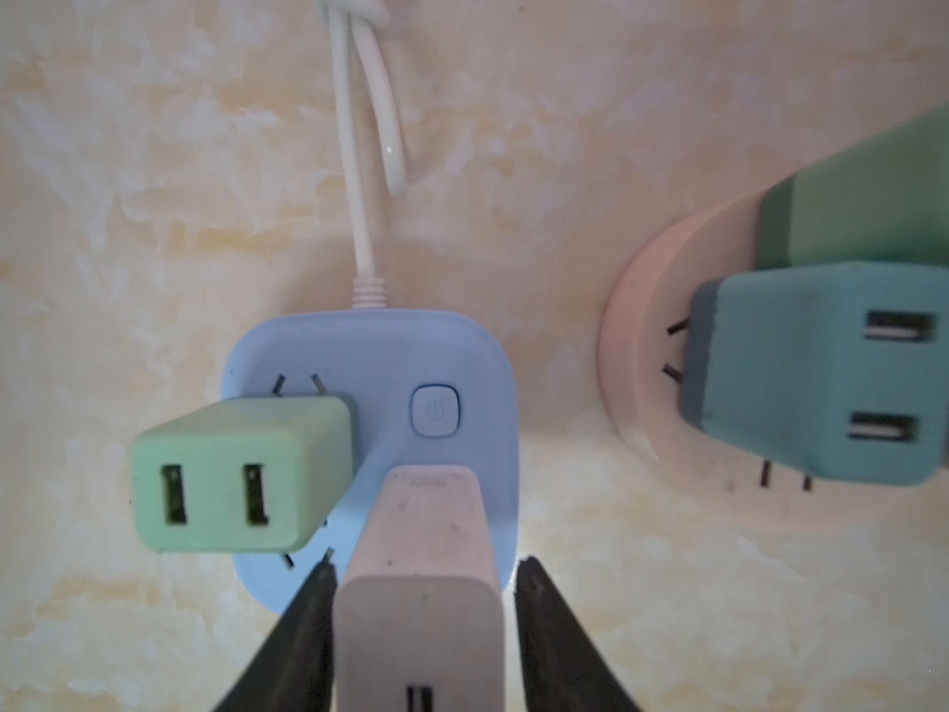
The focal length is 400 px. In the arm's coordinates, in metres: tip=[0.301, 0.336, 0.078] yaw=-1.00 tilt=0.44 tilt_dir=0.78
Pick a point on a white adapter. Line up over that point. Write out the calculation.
White adapter: at (396, 648)
Spot straight below the gripper: (422, 585)
Error right in the picture ≈ -0.002 m
Error up in the picture ≈ 0.004 m
Picture right, in the arm's axes = (cos(yaw), sin(yaw)) = (cos(-1.00), sin(-1.00)) = (0.540, -0.841)
Picture up, in the arm's axes = (-sin(yaw), cos(yaw)) = (0.841, 0.540)
Move = error right * picture right + error up * picture up = -0.002 * (0.540, -0.841) + 0.004 * (0.841, 0.540) = (0.002, 0.004) m
Target = tip + move = (0.301, 0.336) + (0.002, 0.004) = (0.303, 0.340) m
Length of the move = sqrt(0.002^2 + 0.004^2) = 0.004 m
Already lined up (within 0.02 m)? 0.004 < 0.02, so yes
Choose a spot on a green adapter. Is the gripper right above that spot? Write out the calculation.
Green adapter: at (242, 473)
Spot straight below the gripper: (422, 585)
Error right in the picture ≈ -0.037 m
Error up in the picture ≈ 0.028 m
Picture right, in the arm's axes = (cos(yaw), sin(yaw)) = (cos(-1.00), sin(-1.00)) = (0.540, -0.841)
Picture up, in the arm's axes = (-sin(yaw), cos(yaw)) = (0.841, 0.540)
Move = error right * picture right + error up * picture up = -0.037 * (0.540, -0.841) + 0.028 * (0.841, 0.540) = (0.004, 0.046) m
Target = tip + move = (0.301, 0.336) + (0.004, 0.046) = (0.305, 0.382) m
Length of the move = sqrt(0.004^2 + 0.046^2) = 0.046 m
Lined up (within 0.02 m)? 0.046 >= 0.02, so no
